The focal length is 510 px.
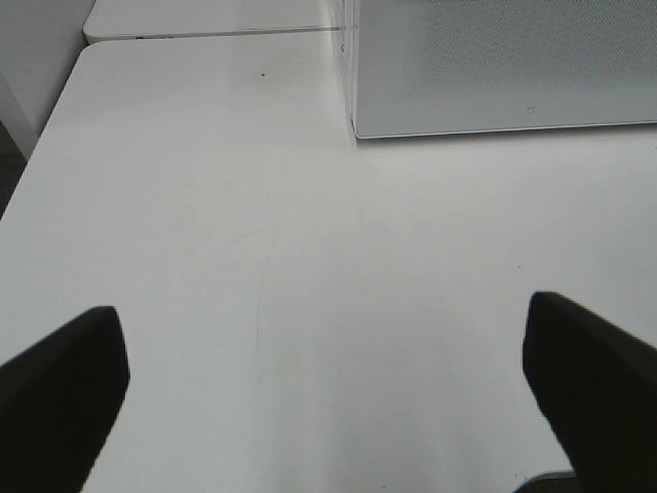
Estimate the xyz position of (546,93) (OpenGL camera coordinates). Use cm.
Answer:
(21.4, 12.7, -49.8)

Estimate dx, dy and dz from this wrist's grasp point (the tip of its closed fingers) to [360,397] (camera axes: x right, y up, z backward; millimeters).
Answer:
(24, -92, -240)

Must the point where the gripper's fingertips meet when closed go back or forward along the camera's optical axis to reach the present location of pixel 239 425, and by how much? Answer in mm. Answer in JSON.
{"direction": "forward", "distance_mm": 230}

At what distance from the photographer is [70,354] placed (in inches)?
3.83

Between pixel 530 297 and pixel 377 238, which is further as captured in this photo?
pixel 377 238

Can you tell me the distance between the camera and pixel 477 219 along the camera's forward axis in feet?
1.538

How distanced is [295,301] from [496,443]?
7.00 inches

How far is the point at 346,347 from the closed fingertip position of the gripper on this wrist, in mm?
274

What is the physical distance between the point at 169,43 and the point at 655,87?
576 millimetres

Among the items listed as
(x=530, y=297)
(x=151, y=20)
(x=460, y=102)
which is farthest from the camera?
(x=151, y=20)

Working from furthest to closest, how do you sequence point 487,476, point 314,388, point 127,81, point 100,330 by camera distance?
1. point 127,81
2. point 314,388
3. point 487,476
4. point 100,330

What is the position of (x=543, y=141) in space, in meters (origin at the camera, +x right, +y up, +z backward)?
(0.228, 0.087, -0.537)

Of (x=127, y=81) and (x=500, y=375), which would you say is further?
(x=127, y=81)

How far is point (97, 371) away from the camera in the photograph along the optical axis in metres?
0.107

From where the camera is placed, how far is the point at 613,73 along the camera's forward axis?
0.483m

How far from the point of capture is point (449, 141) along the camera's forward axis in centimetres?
54.1

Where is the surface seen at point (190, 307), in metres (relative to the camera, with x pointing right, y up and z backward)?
(-0.111, -0.068, -0.414)

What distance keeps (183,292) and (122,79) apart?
1.129ft

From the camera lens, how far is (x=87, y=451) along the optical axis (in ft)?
0.340

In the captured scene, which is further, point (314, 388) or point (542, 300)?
point (314, 388)

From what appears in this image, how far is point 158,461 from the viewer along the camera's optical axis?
13.25 inches

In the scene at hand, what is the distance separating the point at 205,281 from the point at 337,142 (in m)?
0.213

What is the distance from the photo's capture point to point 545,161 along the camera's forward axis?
51.7 cm

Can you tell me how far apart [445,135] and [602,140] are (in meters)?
0.162

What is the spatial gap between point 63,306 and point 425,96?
372mm

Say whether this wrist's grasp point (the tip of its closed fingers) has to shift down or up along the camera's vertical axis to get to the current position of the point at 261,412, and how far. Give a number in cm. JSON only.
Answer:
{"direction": "down", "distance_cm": 10.0}

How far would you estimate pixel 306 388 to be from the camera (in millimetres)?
367
